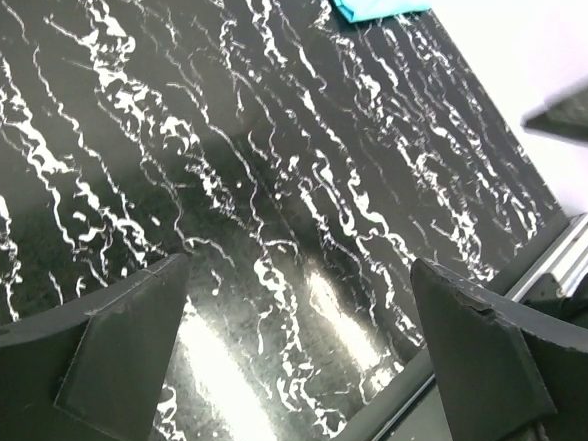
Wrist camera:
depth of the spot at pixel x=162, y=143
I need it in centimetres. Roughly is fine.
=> Around 43 centimeters
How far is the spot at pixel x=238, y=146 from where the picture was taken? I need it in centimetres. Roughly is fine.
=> Around 47 centimeters
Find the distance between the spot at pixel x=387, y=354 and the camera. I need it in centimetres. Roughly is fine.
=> Around 46 centimeters
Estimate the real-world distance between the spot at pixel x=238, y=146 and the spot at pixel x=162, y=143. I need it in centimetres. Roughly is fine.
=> Around 9 centimeters
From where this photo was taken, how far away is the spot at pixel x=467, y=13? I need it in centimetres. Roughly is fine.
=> Around 73 centimeters
